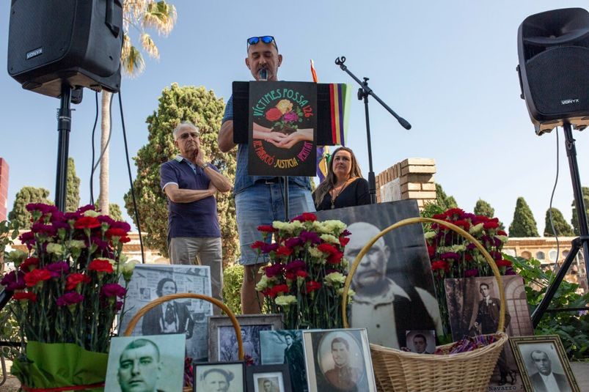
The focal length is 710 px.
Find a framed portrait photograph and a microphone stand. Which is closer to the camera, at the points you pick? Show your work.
Framed portrait photograph: at (389, 273), depth ≈ 271.7 cm
Microphone stand: at (364, 97), depth ≈ 401.0 cm
Depths: 271.7 < 401.0
Answer: framed portrait photograph
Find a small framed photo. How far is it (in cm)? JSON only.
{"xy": [248, 335], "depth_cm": 245.2}
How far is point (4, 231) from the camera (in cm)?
328.4
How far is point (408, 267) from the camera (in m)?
2.723
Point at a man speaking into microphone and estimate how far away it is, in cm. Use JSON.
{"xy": [260, 189], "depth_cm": 336.2}
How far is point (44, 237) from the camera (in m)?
2.273
